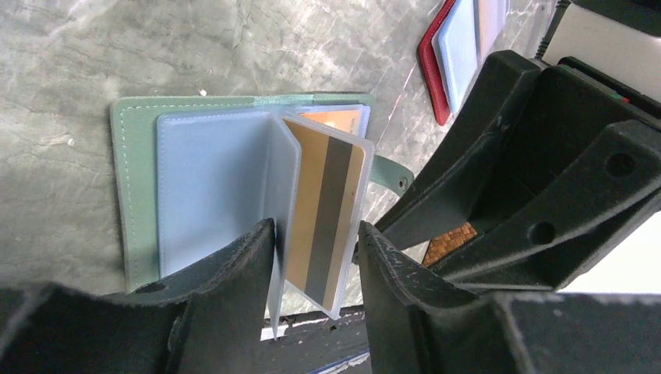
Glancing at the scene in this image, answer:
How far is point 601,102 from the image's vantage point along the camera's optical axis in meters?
0.118

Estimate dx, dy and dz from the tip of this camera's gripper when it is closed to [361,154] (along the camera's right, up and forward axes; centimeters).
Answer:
(1.8, 3.1, -1.7)

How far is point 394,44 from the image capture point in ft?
0.756

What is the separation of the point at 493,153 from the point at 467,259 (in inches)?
1.99

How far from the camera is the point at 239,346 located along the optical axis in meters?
0.097

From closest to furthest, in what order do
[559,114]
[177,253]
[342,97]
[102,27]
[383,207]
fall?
[102,27], [559,114], [177,253], [342,97], [383,207]

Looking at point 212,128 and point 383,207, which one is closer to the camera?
point 212,128

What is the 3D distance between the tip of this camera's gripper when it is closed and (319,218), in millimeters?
5

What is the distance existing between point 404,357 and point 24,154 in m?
0.124

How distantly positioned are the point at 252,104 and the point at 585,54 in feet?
0.461

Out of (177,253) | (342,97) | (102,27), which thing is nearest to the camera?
(102,27)

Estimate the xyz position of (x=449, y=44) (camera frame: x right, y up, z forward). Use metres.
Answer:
(0.095, 0.115, 0.265)

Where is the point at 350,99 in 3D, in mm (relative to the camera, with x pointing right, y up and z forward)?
(13, 57, 214)

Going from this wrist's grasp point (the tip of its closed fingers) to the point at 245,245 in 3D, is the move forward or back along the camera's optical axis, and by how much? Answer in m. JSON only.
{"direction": "back", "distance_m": 0.039}

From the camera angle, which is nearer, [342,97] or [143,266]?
[143,266]

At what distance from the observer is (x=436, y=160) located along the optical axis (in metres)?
0.159

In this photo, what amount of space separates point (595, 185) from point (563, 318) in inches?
3.94

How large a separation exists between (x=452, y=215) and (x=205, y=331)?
13.8 centimetres

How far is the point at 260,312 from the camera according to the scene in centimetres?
12.5

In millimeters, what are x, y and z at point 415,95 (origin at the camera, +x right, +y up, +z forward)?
(71, 78, 279)

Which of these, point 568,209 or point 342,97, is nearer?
point 568,209

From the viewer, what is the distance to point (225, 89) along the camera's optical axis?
14.7cm

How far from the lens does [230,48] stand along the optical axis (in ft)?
0.465

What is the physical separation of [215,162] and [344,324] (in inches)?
9.95

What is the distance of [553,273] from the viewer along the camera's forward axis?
0.145m

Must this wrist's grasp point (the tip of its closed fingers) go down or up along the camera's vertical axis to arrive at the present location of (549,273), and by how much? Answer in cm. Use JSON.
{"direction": "down", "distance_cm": 2.0}

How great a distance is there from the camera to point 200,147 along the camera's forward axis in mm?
144
